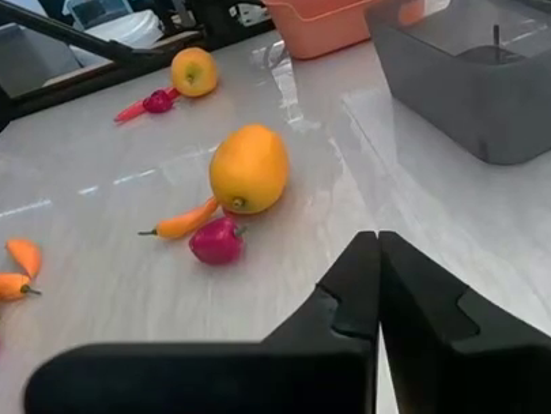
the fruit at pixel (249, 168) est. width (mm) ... 57
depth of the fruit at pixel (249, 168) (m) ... 0.307
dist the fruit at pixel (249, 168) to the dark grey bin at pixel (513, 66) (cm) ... 18.0
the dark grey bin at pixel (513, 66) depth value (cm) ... 24.9
